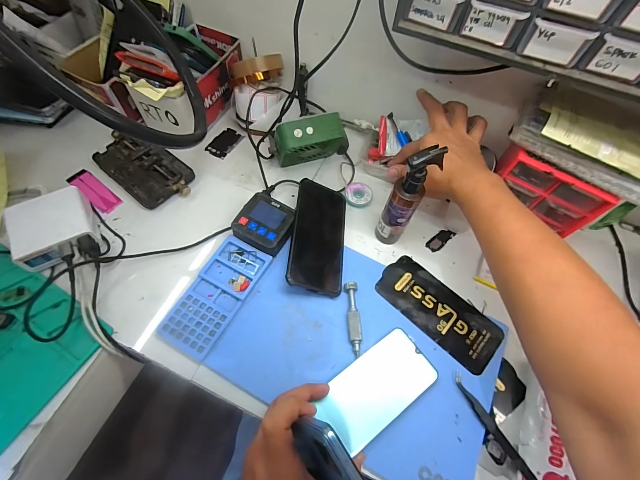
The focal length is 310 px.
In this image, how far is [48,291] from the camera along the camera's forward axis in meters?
0.38

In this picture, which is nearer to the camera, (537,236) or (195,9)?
(537,236)

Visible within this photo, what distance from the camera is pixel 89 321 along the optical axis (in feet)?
1.21

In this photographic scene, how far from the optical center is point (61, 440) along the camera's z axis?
14.18 inches

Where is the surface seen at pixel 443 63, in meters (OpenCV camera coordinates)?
(0.176, -0.251, 0.442)

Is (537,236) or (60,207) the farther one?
(60,207)

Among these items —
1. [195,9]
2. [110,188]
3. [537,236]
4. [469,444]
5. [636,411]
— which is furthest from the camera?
[195,9]

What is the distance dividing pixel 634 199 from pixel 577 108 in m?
0.12

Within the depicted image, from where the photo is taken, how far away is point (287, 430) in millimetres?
251

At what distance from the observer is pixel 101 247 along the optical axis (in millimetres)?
419

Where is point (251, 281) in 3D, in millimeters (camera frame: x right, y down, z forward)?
(-88, 53, 401)

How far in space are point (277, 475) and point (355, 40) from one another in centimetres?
58.2

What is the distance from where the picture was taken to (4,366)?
1.157 feet

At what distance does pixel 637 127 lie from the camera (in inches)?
14.54

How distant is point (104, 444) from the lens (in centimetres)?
91.5

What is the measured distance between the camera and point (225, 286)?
399 mm

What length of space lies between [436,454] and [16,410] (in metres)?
0.45

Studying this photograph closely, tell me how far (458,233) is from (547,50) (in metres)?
0.24

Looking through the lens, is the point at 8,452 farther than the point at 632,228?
No

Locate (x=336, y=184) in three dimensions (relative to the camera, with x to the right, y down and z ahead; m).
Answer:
(0.027, -0.090, 0.508)

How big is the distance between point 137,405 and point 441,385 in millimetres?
1002

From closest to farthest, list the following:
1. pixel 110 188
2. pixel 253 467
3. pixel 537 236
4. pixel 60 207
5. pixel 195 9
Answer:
pixel 253 467 < pixel 537 236 < pixel 60 207 < pixel 110 188 < pixel 195 9

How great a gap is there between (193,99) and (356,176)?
0.27m
